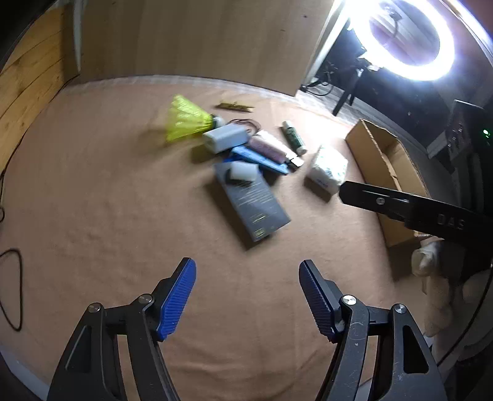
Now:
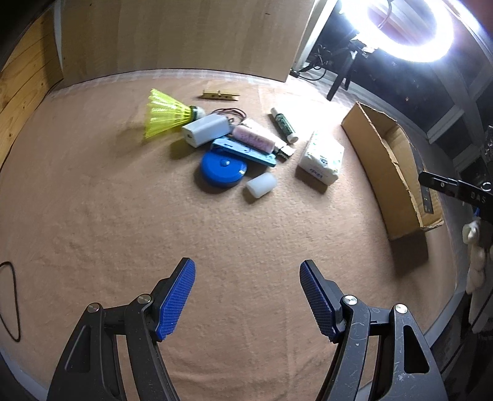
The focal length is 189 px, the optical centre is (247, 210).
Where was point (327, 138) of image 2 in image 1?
[333, 151]
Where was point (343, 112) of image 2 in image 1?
[347, 127]
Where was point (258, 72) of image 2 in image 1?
[270, 86]
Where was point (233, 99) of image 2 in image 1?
[248, 110]
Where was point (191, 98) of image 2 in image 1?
[209, 107]
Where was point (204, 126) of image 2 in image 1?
[225, 135]
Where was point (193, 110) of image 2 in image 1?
[213, 118]
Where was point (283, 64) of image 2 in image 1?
[294, 79]
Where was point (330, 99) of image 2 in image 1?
[335, 114]
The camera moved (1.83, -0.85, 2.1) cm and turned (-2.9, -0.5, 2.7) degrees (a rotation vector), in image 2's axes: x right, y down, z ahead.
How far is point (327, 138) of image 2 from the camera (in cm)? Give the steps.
Same point in image 1: (333, 151)
Lens distortion: too large to triangulate
Estimated depth ≈ 24.6 cm
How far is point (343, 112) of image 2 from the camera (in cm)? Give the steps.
Same point in image 1: (347, 127)
Lens distortion: too large to triangulate
Estimated depth ≈ 35.8 cm
